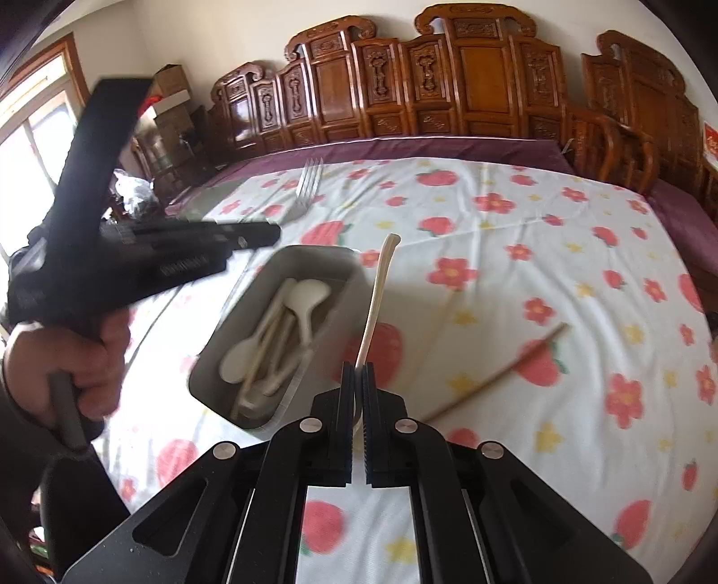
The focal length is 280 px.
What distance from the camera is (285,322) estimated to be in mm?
314

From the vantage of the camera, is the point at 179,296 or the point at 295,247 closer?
the point at 295,247

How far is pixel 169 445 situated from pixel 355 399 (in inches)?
11.25

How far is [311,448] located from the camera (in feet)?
0.239

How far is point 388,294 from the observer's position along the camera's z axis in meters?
0.309

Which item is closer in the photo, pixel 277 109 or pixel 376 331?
pixel 376 331

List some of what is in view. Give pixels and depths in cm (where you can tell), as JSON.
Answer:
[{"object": "chopstick", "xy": [500, 373], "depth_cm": 21.5}, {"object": "floral cloth", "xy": [516, 419], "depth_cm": 18.5}, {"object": "metal tin", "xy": [251, 404], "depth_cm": 24.8}, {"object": "slim white utensil handle", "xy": [375, 306]}]

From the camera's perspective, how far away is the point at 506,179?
42.3 cm

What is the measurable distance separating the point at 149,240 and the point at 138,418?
32.9 cm

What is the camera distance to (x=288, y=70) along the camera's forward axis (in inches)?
41.33

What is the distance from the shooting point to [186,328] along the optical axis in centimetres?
36.0

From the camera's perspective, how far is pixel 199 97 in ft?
4.417

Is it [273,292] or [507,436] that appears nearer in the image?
[507,436]

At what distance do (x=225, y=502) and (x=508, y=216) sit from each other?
0.435 metres

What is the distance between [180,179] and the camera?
141.2cm

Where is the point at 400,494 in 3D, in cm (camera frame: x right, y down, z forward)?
(3.2, 14.5, 17.2)

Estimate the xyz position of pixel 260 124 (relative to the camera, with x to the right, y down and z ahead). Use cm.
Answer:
(-57.7, -106.4, 132.9)

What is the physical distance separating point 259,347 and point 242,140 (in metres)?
1.721
